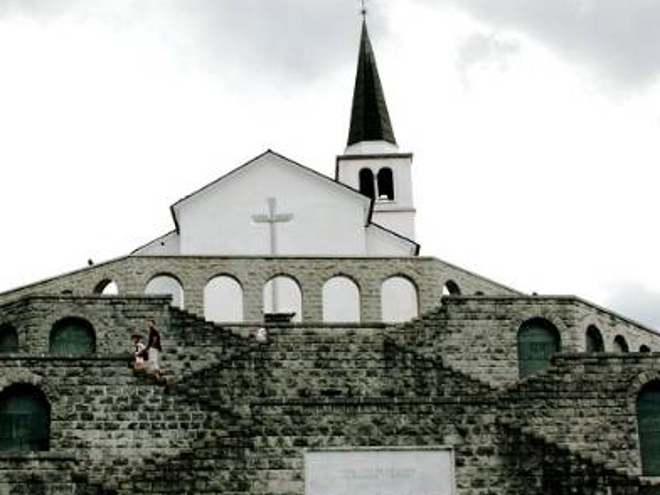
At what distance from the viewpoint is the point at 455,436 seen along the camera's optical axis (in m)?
23.6

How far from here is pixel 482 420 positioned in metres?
23.8

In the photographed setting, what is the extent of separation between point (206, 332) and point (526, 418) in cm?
899

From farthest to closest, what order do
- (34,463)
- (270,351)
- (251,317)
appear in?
(251,317)
(270,351)
(34,463)

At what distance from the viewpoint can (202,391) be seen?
1076 inches

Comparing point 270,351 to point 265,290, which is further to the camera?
point 265,290

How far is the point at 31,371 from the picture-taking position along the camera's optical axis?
993 inches

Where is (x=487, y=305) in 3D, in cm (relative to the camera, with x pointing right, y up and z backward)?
(447, -166, -3163)

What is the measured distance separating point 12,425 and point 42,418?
0.74 meters

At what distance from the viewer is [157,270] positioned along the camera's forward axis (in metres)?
35.7

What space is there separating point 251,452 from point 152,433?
339 cm

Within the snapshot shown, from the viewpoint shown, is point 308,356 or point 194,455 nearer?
point 194,455

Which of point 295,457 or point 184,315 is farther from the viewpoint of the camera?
point 184,315

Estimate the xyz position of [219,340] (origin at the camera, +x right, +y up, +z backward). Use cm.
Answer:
(-302, -256, -2989)

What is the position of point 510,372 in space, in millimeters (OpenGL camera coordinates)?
(5092, -3552, -31396)

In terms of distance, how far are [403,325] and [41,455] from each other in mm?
13175

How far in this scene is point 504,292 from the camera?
38795 mm

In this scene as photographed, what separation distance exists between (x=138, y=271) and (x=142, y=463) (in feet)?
39.7

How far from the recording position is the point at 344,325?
29.4 m

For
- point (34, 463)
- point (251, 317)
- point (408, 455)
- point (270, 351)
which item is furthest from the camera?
point (251, 317)

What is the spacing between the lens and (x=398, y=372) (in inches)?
1125

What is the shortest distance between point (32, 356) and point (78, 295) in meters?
5.95

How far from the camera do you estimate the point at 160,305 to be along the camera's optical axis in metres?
30.4
